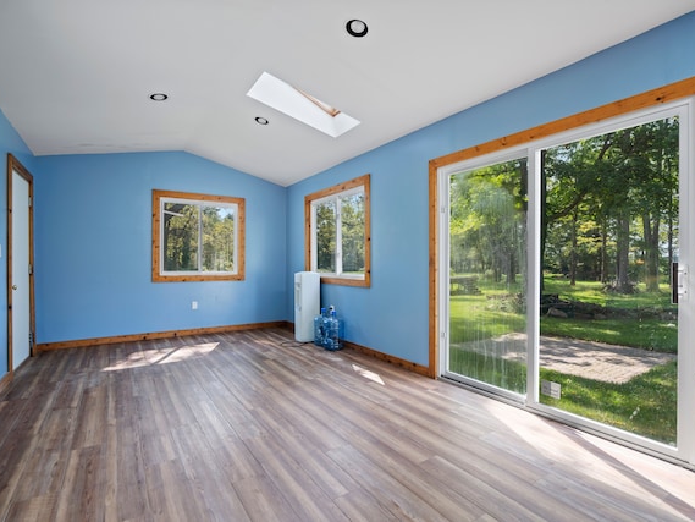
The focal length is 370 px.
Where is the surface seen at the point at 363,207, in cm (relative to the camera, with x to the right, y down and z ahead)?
(19, -68, 463)

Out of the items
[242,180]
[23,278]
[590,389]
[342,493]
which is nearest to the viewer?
[342,493]

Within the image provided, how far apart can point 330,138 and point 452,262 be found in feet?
6.65

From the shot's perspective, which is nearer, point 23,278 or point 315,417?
point 315,417

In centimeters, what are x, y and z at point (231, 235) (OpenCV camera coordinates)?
(-187, -41, 589)

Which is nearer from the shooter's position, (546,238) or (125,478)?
(125,478)

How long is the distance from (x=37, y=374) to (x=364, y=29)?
436cm

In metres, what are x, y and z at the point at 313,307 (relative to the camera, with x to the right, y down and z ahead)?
(-0.49, 0.66, 5.25)

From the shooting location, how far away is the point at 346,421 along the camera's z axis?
8.55 ft

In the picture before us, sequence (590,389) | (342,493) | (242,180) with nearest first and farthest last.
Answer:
(342,493) < (590,389) < (242,180)

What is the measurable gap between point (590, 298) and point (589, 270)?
0.63 feet

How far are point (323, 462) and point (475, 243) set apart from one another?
217 centimetres

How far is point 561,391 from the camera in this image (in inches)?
104

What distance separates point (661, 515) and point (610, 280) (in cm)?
130

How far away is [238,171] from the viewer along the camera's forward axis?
5908mm

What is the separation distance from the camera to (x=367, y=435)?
239 cm

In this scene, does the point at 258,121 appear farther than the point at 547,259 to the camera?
Yes

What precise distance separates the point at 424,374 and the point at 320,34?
305cm

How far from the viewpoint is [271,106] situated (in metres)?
3.79

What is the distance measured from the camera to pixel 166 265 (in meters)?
5.36

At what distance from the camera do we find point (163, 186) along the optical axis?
5285 mm

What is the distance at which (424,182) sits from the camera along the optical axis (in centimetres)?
365

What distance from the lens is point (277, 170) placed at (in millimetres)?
5628
